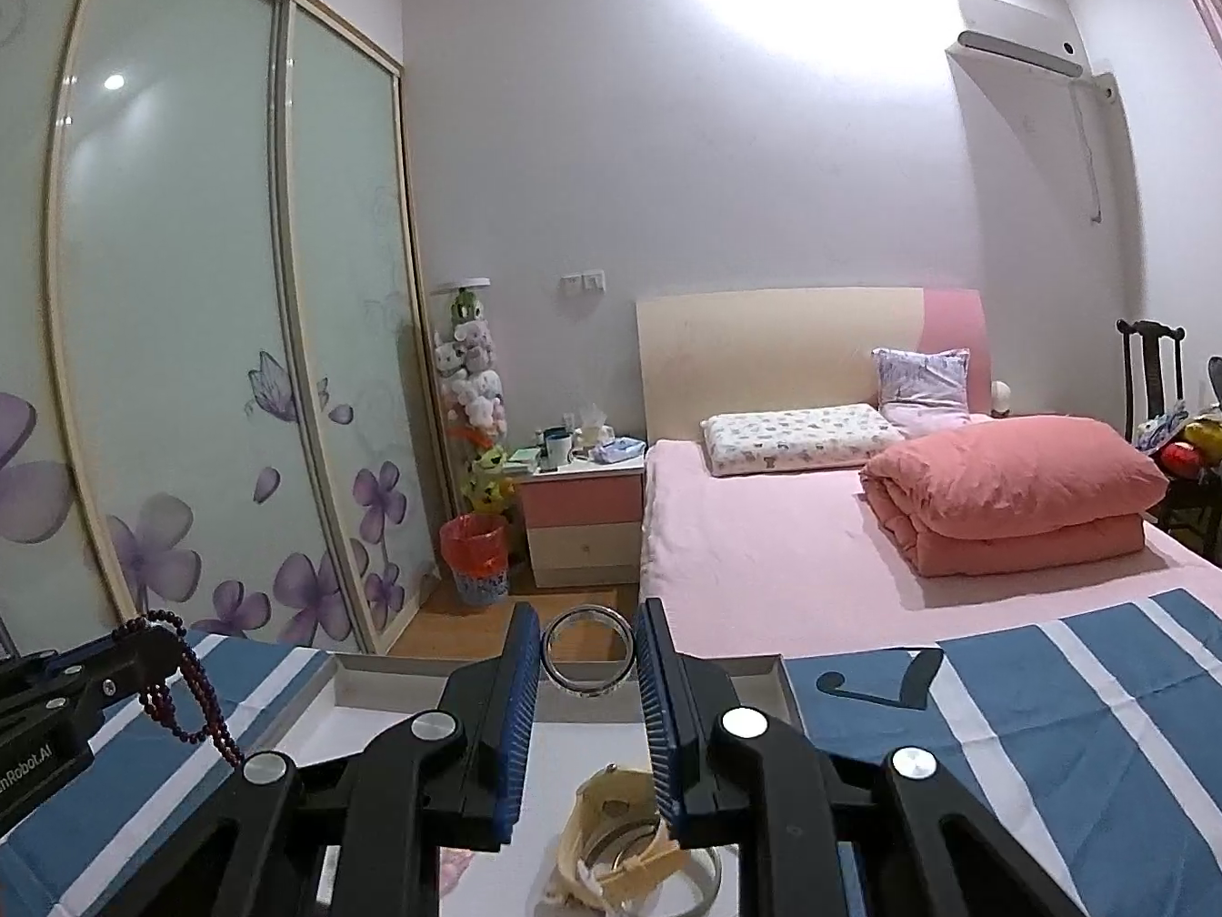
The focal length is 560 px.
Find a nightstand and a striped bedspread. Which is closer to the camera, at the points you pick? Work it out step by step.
Nightstand: at (581, 512), depth ≈ 197.2 cm
Striped bedspread: at (1041, 713), depth ≈ 25.2 cm
Depths: 25.2 < 197.2
Closer: striped bedspread
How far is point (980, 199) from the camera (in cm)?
173.6
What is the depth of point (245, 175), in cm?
113.1
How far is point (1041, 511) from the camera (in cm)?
85.0
